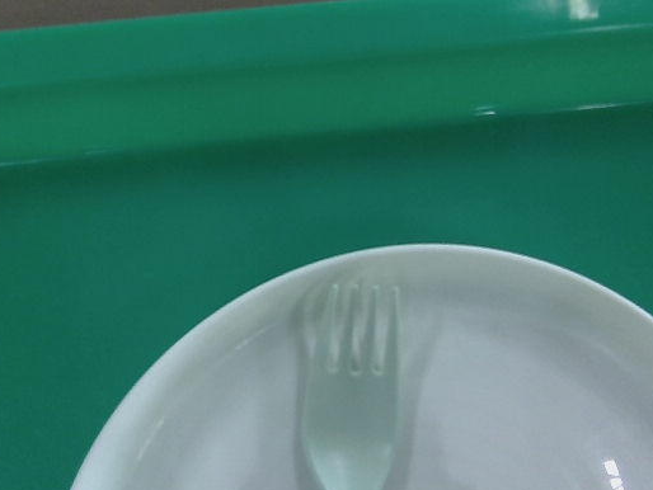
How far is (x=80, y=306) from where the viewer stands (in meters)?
0.164

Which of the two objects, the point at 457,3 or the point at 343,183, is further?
the point at 343,183

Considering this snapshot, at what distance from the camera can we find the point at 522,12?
144mm

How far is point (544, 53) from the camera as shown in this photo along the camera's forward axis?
0.150 meters

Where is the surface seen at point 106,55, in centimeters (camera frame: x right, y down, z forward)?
(-5.1, -4.4, 13.8)

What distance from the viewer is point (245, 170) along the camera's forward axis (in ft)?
0.554

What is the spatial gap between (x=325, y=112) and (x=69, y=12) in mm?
82

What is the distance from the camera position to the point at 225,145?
0.552ft

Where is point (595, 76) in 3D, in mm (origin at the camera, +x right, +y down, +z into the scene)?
(74, -46, 162)

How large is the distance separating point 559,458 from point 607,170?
8.4 centimetres

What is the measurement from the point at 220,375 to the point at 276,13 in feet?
0.302

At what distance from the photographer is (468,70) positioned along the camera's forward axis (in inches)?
6.02

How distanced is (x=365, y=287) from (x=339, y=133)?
0.046 metres

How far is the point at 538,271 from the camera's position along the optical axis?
6.03 inches

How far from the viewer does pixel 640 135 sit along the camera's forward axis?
0.574 ft

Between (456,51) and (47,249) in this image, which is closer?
(456,51)

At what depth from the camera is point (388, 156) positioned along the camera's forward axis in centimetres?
17.1

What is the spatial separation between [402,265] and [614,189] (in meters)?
0.071

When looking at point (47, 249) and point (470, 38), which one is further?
point (47, 249)

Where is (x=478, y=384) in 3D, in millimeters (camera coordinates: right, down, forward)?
(41, 38, 159)

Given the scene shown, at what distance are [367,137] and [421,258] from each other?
0.041 metres
